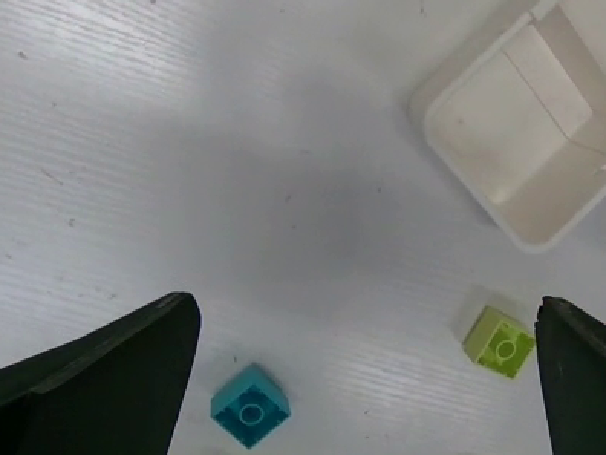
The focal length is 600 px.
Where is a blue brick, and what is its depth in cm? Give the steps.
Location: (250, 405)
Edge pixels: (227, 429), (274, 383)
Size in pixels = sqrt((274 - 227)^2 + (429 - 383)^2) = 66 px
Actual size ≈ 3.6 cm
Depth = focal length * actual size / size in pixels = 600 * 3.6 / 66 = 32.7 cm
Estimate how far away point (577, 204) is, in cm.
30.9
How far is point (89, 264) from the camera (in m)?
0.309
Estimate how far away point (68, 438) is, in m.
0.092
